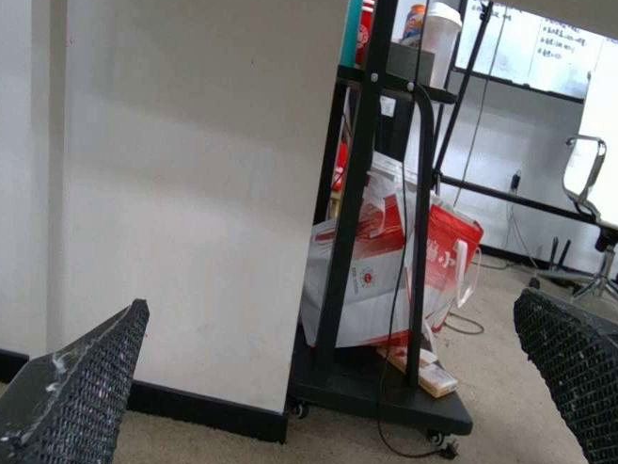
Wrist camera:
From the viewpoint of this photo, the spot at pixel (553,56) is 8.2 feet away.
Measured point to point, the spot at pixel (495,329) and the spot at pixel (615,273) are 5.8 feet apart.
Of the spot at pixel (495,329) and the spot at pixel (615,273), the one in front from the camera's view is the spot at pixel (495,329).
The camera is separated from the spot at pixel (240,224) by 2.6 feet.
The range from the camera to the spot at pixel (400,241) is 3.3 feet.
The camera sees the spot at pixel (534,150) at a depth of 9.3 feet.
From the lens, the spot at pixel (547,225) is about 9.5 feet away.
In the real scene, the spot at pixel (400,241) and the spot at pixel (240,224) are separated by 1.2 feet, point to point.
